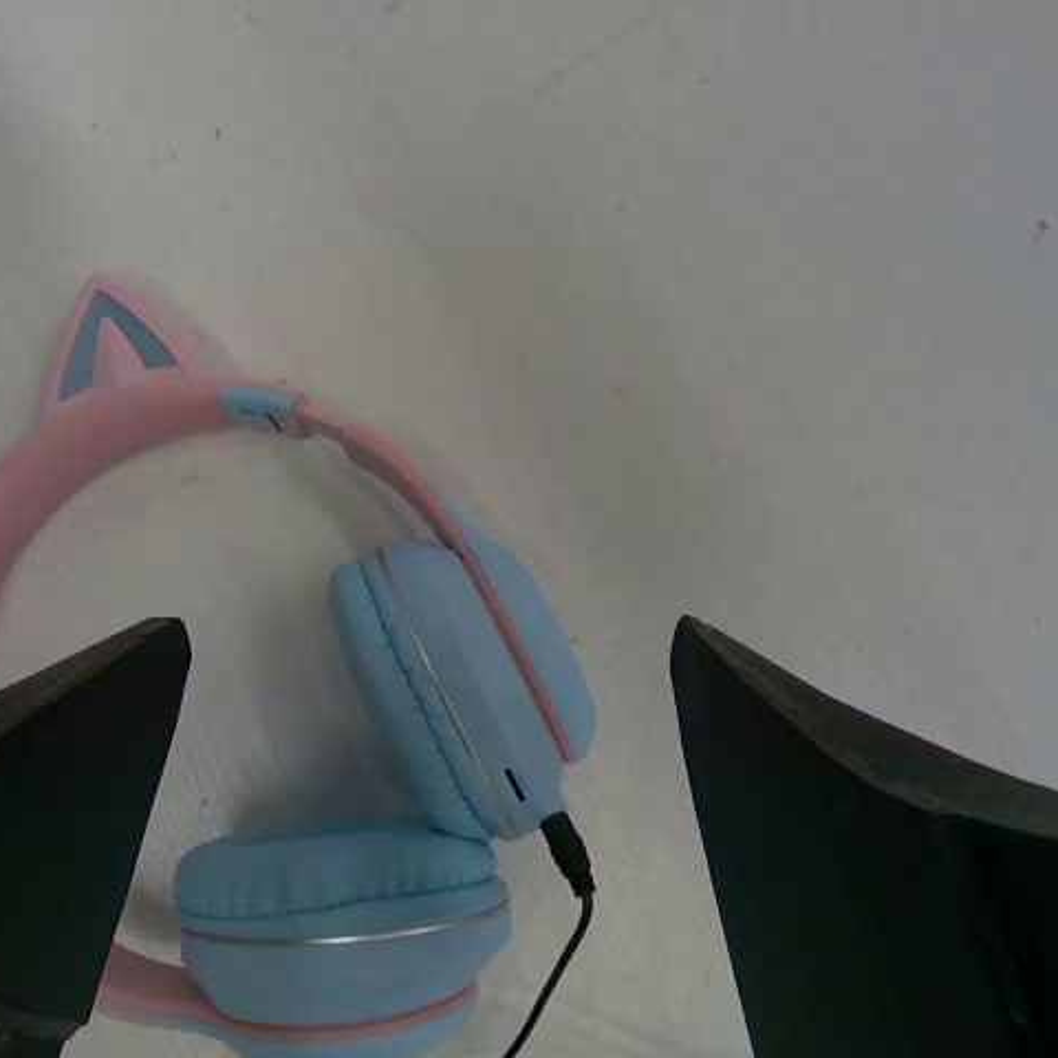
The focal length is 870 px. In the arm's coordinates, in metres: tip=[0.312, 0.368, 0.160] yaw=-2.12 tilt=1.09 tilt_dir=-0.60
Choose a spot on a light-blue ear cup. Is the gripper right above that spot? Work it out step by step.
Light-blue ear cup: pixel (318, 926)
Going straight down, the gripper lands at: (414, 660)
Error right in the picture ≈ -0.020 m
Error up in the picture ≈ -0.061 m
Picture right, in the arm's axes = (cos(yaw), sin(yaw)) = (cos(-2.12), sin(-2.12)) = (-0.522, -0.853)
Picture up, in the arm's axes = (-sin(yaw), cos(yaw)) = (0.853, -0.522)
Move = error right * picture right + error up * picture up = -0.020 * (-0.522, -0.853) + (-0.061) * (0.853, -0.522) = (-0.042, 0.049) m
Goal = tip + move = (0.312, 0.368) + (-0.042, 0.049) = (0.270, 0.417) m
Length of the move = sqrt((-0.042)^2 + 0.049^2) = 0.065 m
Lined up (within 0.02 m)? 0.065 >= 0.02, so no
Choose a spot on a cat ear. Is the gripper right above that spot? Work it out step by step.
Cat ear: pixel (117, 342)
Going straight down, the gripper lands at: (414, 660)
Error right in the picture ≈ -0.093 m
Error up in the picture ≈ 0.100 m
Picture right, in the arm's axes = (cos(yaw), sin(yaw)) = (cos(-2.12), sin(-2.12)) = (-0.522, -0.853)
Picture up, in the arm's axes = (-sin(yaw), cos(yaw)) = (0.853, -0.522)
Move = error right * picture right + error up * picture up = -0.093 * (-0.522, -0.853) + 0.100 * (0.853, -0.522) = (0.134, 0.027) m
Goal = tip + move = (0.312, 0.368) + (0.134, 0.027) = (0.446, 0.395) m
Length of the move = sqrt(0.134^2 + 0.027^2) = 0.137 m
Lined up (within 0.02 m)? 0.137 >= 0.02, so no
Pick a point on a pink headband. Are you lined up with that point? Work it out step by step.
Pink headband: pixel (133, 406)
Going straight down, the gripper lands at: (414, 660)
Error right in the picture ≈ -0.085 m
Error up in the picture ≈ 0.078 m
Picture right, in the arm's axes = (cos(yaw), sin(yaw)) = (cos(-2.12), sin(-2.12)) = (-0.522, -0.853)
Picture up, in the arm's axes = (-sin(yaw), cos(yaw)) = (0.853, -0.522)
Move = error right * picture right + error up * picture up = -0.085 * (-0.522, -0.853) + 0.078 * (0.853, -0.522) = (0.111, 0.032) m
Goal = tip + move = (0.312, 0.368) + (0.111, 0.032) = (0.423, 0.400) m
Length of the move = sqrt(0.111^2 + 0.032^2) = 0.116 m
Lined up (within 0.02 m)? 0.116 >= 0.02, so no
